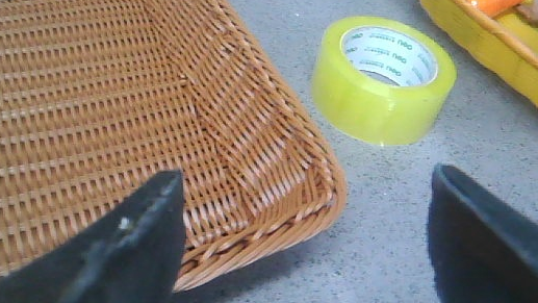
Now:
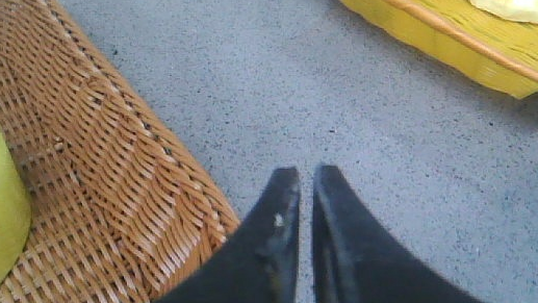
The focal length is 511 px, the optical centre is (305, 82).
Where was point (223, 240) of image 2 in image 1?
[329, 180]
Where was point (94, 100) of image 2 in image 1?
[224, 50]
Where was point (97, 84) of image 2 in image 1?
[230, 37]
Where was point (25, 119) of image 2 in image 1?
[154, 54]
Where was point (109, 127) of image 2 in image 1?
[235, 74]
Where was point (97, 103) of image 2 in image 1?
[226, 53]
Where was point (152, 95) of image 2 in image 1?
hidden
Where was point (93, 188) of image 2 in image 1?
[208, 122]
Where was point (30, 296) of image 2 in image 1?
hidden
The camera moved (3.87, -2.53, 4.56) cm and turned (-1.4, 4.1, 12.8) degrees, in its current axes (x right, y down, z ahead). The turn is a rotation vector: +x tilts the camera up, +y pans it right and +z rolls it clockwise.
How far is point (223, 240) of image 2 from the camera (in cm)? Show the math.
Same point in image 1: (329, 180)
Lens distortion: small
Without the rotation = (329, 180) rotated by (1.4, -4.1, -12.8) degrees = (312, 163)
Disparity in x = 312 - 223 = 89 px
Pixels from centre = 312 - 305 = 7 px
Depth = (focal length * move right - pixels from centre * move ahead) / disparity = (511 * 3.87 - 7 * 4.56) / 89 = (1977.57 - 31.92) / 89 = 1945.65 / 89 = 21.9 cm
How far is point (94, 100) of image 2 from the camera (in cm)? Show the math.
Same point in image 1: (224, 50)
Lens distortion: small
Without the rotation = (224, 50) rotated by (1.4, -4.1, -12.8) degrees = (180, 60)
Disparity in x = 180 - 94 = 86 px
Pixels from centre = 180 - 305 = -125 px
Depth = (focal length * move right - pixels from centre * move ahead) / disparity = (511 * 3.87 - (-125) * 4.56) / 86 = (1977.57 - (-570)) / 86 = 2547.57 / 86 = 29.6 cm
